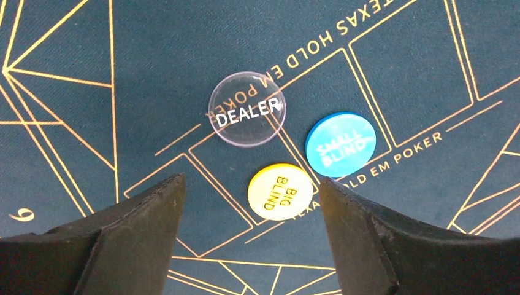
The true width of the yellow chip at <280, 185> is fifty millimetres.
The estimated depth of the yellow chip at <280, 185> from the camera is two hundred millimetres.
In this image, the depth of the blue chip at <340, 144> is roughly one hundred eighty-seven millimetres.
